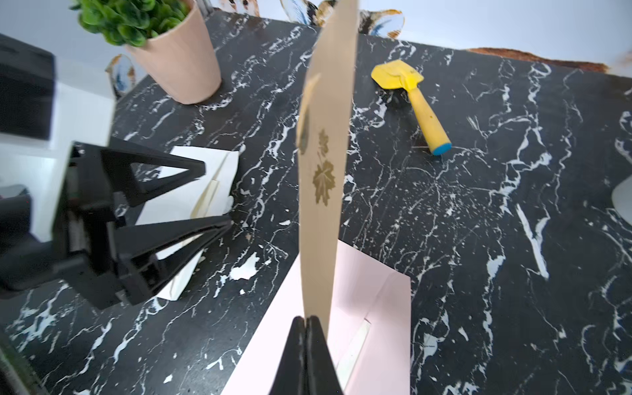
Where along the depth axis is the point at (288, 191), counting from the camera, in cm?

32.2 cm.

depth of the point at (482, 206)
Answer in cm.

The camera is 28.4 cm from the point at (482, 206).

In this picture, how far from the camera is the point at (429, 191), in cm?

30.0 cm or so.

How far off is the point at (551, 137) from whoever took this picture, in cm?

The camera is 31.8 cm from the point at (551, 137).

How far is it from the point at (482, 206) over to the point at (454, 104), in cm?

Around 16.6 cm, point to point.

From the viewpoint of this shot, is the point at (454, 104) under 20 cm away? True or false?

false

